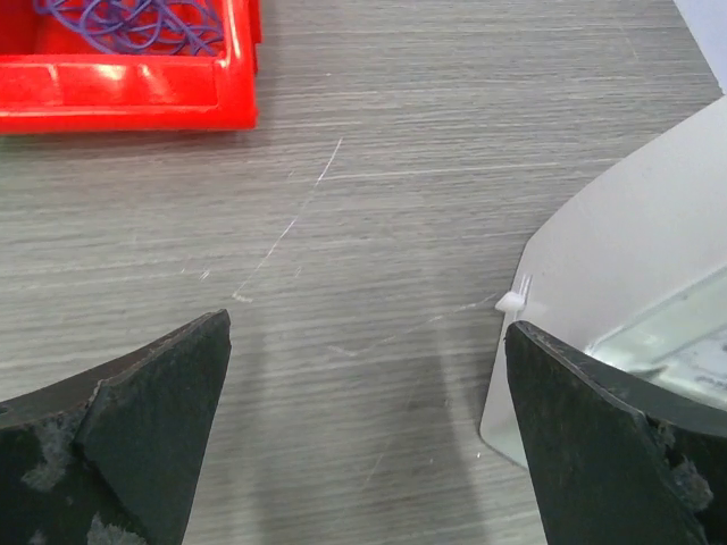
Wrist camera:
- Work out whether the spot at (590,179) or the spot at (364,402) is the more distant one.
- The spot at (590,179)
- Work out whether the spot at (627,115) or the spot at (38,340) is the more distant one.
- The spot at (627,115)
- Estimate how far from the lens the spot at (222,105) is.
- 8.2 inches
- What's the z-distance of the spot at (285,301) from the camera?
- 8.2 inches
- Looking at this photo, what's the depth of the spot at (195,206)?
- 8.8 inches
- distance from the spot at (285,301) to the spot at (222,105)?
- 3.4 inches
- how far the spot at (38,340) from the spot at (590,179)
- 10.3 inches
